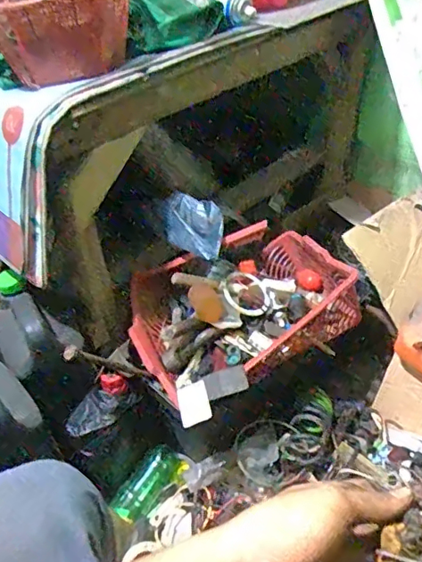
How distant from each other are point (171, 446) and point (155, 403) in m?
0.084

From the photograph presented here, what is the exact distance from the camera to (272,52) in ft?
2.672

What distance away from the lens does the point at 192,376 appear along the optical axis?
0.746 metres

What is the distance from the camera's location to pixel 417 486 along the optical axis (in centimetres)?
79.4

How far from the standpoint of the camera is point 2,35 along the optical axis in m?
0.606

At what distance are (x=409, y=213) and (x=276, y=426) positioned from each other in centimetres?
43.5

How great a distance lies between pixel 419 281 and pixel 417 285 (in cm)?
1.1

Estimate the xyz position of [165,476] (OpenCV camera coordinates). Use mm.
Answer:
(-73, 315, 836)

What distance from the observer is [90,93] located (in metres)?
0.625

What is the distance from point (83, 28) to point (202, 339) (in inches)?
17.12

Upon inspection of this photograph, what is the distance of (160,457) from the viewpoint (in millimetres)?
829

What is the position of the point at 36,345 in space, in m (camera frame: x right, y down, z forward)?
(-0.243, 0.089, 0.720)

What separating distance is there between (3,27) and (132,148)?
207mm

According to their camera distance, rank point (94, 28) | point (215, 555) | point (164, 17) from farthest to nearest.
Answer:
point (164, 17) → point (94, 28) → point (215, 555)

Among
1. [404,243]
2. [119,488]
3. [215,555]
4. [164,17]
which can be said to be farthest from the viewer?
[404,243]

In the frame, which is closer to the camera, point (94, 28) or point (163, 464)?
point (94, 28)

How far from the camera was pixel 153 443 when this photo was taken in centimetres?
82.2

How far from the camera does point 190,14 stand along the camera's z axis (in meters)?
0.688

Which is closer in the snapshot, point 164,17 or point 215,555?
point 215,555

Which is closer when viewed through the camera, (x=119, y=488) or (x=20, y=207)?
(x=20, y=207)

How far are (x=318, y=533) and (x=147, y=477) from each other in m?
0.594

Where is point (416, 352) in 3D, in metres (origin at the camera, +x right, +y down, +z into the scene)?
(0.300, 0.104, 0.759)

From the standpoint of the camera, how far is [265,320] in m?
0.796
